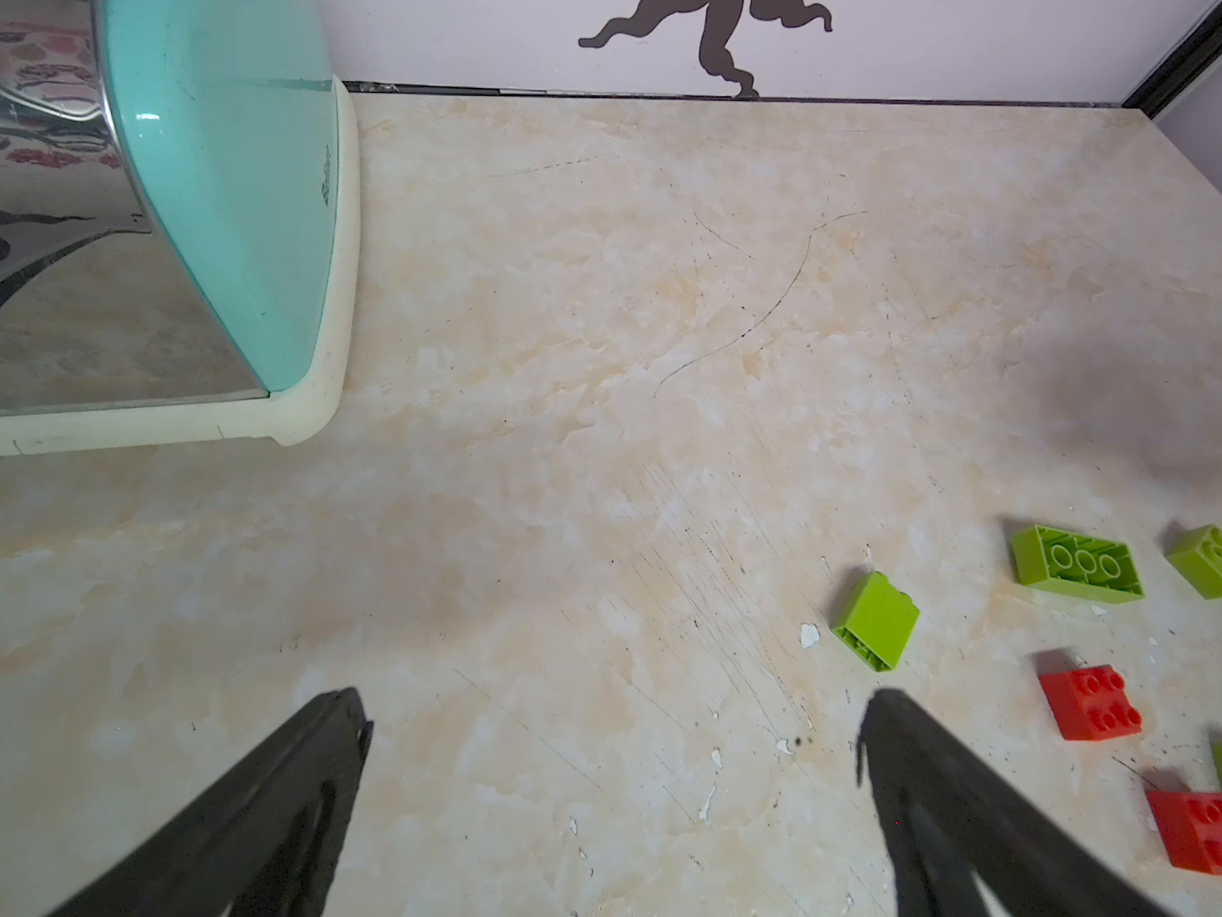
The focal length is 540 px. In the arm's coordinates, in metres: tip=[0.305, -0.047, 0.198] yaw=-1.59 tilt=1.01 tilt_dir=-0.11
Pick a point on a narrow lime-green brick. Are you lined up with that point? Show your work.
Narrow lime-green brick: pixel (879, 620)
Where the gripper would land if it went straight down: (547, 745)
Offset right in the image ≈ 0.176 m
Offset up in the image ≈ 0.055 m
Image right, in the arm's axes = (cos(yaw), sin(yaw)) = (cos(-1.59), sin(-1.59)) = (-0.019, -1.000)
Image up, in the arm's axes = (-sin(yaw), cos(yaw)) = (1.000, -0.019)
Move = offset right × image right + offset up × image up = 0.176 × (-0.019, -1.000) + 0.055 × (1.000, -0.019) = (0.052, -0.177) m
Target = tip + move = (0.305, -0.047) + (0.052, -0.177) = (0.357, -0.224) m
Distance to move = √(0.052² + (-0.177)²) = 0.184 m
Lined up (within 0.02 m)? 0.184 ≥ 0.02, so no
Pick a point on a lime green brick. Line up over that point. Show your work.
Lime green brick: pixel (1078, 566)
Where the gripper would land if it went straight down: (547, 745)
Offset right in the image ≈ 0.311 m
Offset up in the image ≈ 0.088 m
Image right, in the arm's axes = (cos(yaw), sin(yaw)) = (cos(-1.59), sin(-1.59)) = (-0.019, -1.000)
Image up, in the arm's axes = (-sin(yaw), cos(yaw)) = (1.000, -0.019)
Move = offset right × image right + offset up × image up = 0.311 × (-0.019, -1.000) + 0.088 × (1.000, -0.019) = (0.082, -0.313) m
Target = tip + move = (0.305, -0.047) + (0.082, -0.313) = (0.387, -0.360) m
Distance to move = √(0.082² + (-0.313)²) = 0.324 m
Lined up before the move (within 0.02 m)? 0.324 ≥ 0.02, so no
